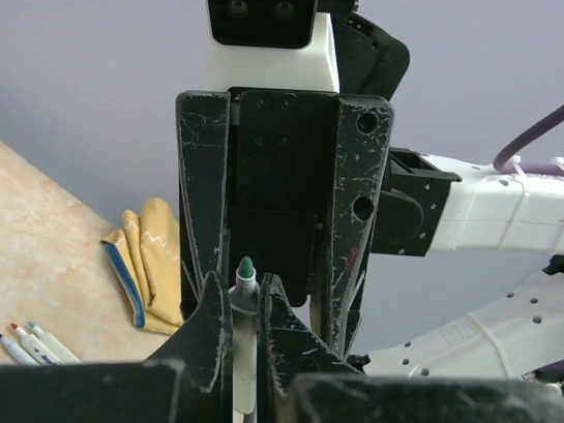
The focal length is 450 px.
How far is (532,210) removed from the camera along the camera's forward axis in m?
0.324

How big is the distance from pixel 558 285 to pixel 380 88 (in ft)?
0.843

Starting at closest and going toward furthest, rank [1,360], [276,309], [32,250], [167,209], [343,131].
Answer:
1. [276,309]
2. [343,131]
3. [1,360]
4. [32,250]
5. [167,209]

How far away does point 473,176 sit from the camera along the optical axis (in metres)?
0.316

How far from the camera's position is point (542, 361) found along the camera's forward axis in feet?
1.246

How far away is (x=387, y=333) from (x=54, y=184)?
22.19 inches

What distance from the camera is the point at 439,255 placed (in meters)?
0.704

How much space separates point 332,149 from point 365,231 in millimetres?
37

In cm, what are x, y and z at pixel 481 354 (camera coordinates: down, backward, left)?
(12.0, -38.3, -16.7)

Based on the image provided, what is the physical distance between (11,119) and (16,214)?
0.255 m

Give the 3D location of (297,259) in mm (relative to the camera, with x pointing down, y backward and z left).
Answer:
(22, -203, -7)

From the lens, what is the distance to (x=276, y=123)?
0.185 meters

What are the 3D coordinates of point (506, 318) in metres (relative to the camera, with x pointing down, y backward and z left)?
(0.091, -0.393, -0.191)

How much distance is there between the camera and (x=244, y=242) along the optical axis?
0.653ft

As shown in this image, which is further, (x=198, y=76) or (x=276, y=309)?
(x=198, y=76)

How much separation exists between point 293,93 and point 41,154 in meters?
0.631

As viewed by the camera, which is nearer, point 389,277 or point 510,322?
point 510,322

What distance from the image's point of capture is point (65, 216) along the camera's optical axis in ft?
1.840

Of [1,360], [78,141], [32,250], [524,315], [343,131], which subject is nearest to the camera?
[343,131]

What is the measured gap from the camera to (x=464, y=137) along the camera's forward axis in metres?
0.653

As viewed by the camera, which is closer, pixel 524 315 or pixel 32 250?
pixel 524 315

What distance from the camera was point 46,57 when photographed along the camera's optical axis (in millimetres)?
644

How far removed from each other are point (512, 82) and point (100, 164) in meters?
0.605
